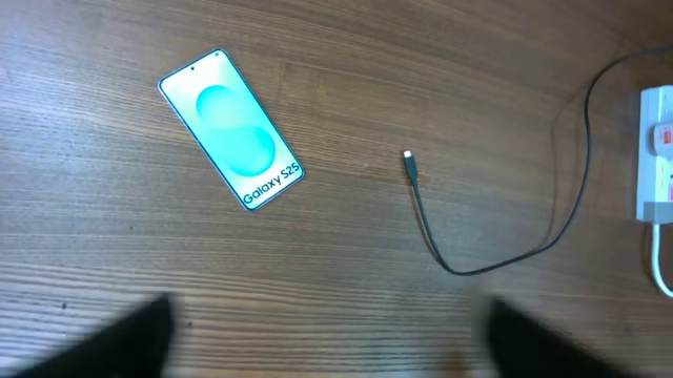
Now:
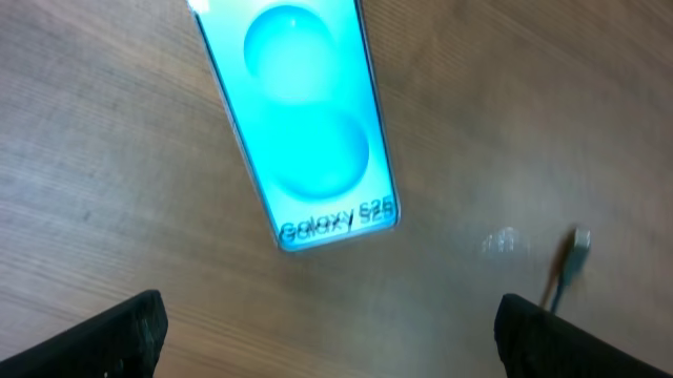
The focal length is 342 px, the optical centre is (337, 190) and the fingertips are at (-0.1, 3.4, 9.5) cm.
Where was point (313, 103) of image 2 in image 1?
[238, 126]
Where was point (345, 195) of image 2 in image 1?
[270, 169]
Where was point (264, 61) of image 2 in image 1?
[208, 112]
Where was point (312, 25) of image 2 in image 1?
[225, 91]
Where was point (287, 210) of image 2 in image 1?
[243, 186]
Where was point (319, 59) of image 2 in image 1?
[234, 105]
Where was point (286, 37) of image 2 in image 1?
[215, 99]
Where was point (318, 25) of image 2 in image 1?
[228, 90]
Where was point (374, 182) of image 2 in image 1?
[283, 157]
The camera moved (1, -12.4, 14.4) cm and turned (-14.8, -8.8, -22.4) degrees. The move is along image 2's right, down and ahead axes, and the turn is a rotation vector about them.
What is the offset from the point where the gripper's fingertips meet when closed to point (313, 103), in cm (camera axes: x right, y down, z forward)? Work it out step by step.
In image 1: (238, 126)
Lens distortion: small
With the camera's turn undone = (238, 126) rotated by (14.8, 8.8, 22.4) degrees = (337, 7)
Shift in y = 7 - 103 = -96 px
Pixels from centre = 7 - 190 = -183 px
Depth = (focal length * move down - pixels from centre * move ahead) / shift = (342 * (-12.4) - (-183) * 14.4) / (-96) = (-4240.8 - (-2635.2)) / (-96) = -1605.6 / (-96) = 16.7 cm
Right of the camera = (x - centre x) * depth / focal length = (313 - 337) * 16.7 / 342 = -1.2 cm
Down from the camera = (y - centre y) * depth / focal length = (103 - 190) * 16.7 / 342 = -4.2 cm
From the fingertips = (right, down, depth) - fingertips = (-1.2, -4.2, 16.7) - (-0.1, 3.4, 9.5) = (-1.1, -7.6, 7.2) cm
Would the fingertips close on that exact spot? no
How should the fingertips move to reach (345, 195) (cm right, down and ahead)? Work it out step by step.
In image 1: (270, 169)
Lens distortion: small
With the camera's turn undone = (270, 169) rotated by (14.8, 8.8, 22.4) degrees = (351, 65)
Shift in y = 65 - 195 = -130 px
Pixels from centre = 65 - 190 = -125 px
Depth = (focal length * move down - pixels from centre * move ahead) / shift = (342 * (-12.4) - (-125) * 14.4) / (-130) = (-4240.8 - (-1800)) / (-130) = -2440.8 / (-130) = 18.8 cm
Right of the camera = (x - centre x) * depth / focal length = (345 - 337) * 18.8 / 342 = 0.4 cm
Down from the camera = (y - centre y) * depth / focal length = (195 - 190) * 18.8 / 342 = 0.3 cm
From the fingertips = (right, down, depth) - fingertips = (0.4, 0.3, 18.8) - (-0.1, 3.4, 9.5) = (0.5, -3.1, 9.3) cm
Would the fingertips close on that exact spot? no
